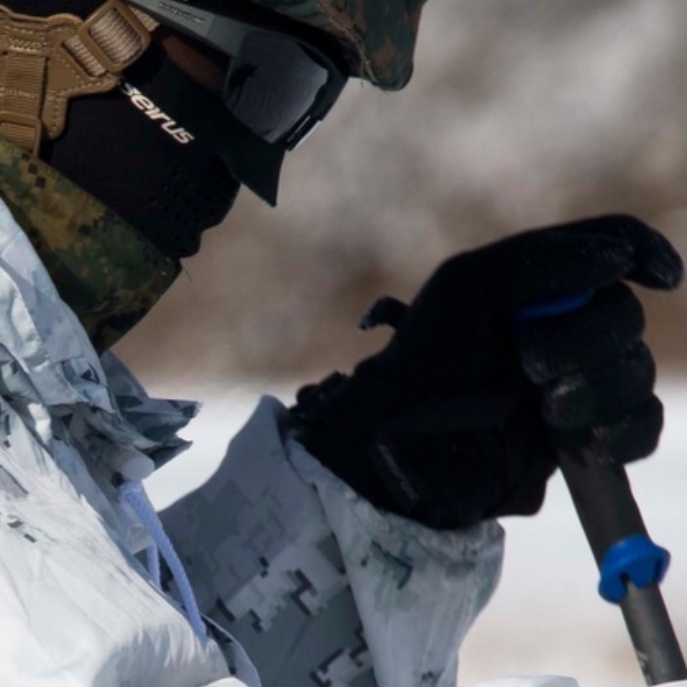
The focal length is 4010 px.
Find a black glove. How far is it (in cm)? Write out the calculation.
Position in the image: (497, 378)
Edges: (339, 474), (679, 260)
Size in pixels = sqrt((679 - 339)^2 + (474 - 260)^2) = 402 px
True size ≈ 17.9 cm
Distance = focal length * true size / size in pixels = 4010 * 17.9 / 402 = 178.6 cm
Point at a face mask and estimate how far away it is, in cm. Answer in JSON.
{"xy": [97, 125], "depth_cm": 149.7}
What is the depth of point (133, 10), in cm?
148.5
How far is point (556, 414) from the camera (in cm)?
177.9
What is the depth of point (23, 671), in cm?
125.7
